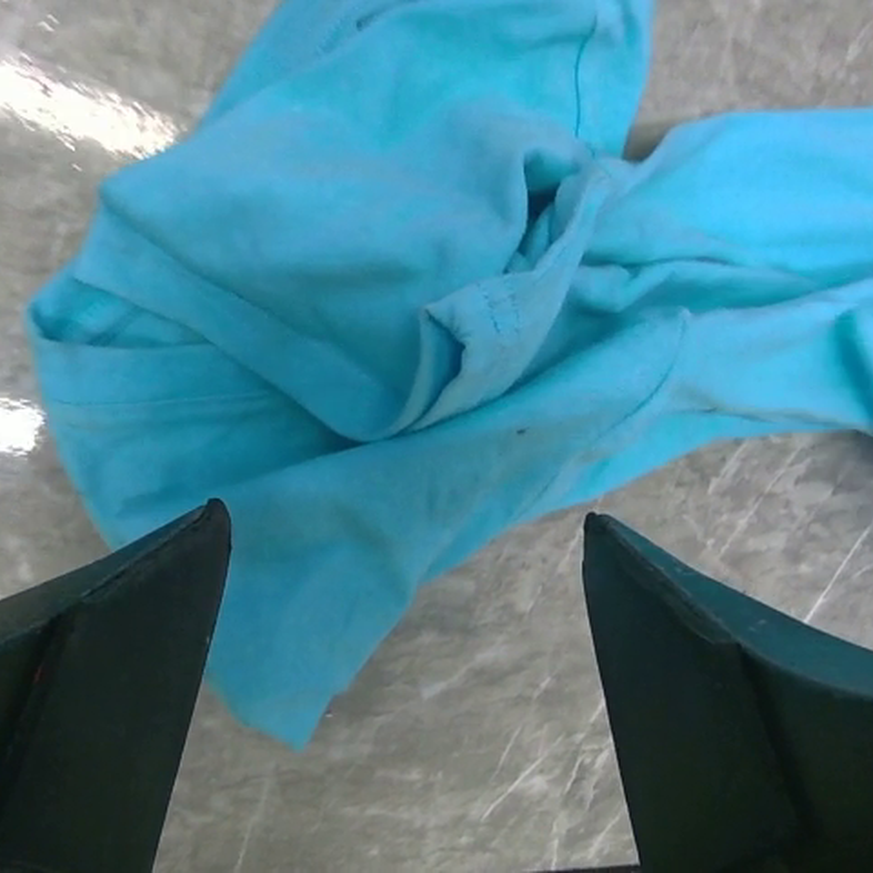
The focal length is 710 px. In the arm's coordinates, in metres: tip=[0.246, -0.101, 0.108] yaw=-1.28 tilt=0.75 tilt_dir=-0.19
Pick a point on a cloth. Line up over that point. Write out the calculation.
Cloth: pixel (391, 313)
Where the gripper would land: (333, 462)
Error right in the image ≈ 0.015 m
Error up in the image ≈ 0.041 m
Image right, in the arm's axes = (cos(yaw), sin(yaw)) = (cos(-1.28), sin(-1.28)) = (0.287, -0.958)
Image up, in the arm's axes = (-sin(yaw), cos(yaw)) = (0.958, 0.287)
Move = error right * image right + error up * image up = 0.015 * (0.287, -0.958) + 0.041 * (0.958, 0.287) = (0.044, -0.003) m
New position = tip + move = (0.246, -0.101) + (0.044, -0.003) = (0.290, -0.104) m
Distance to move = sqrt(0.044^2 + (-0.003)^2) = 0.044 m
Lined up before the move (within 0.02 m)? 0.044 >= 0.02, so no
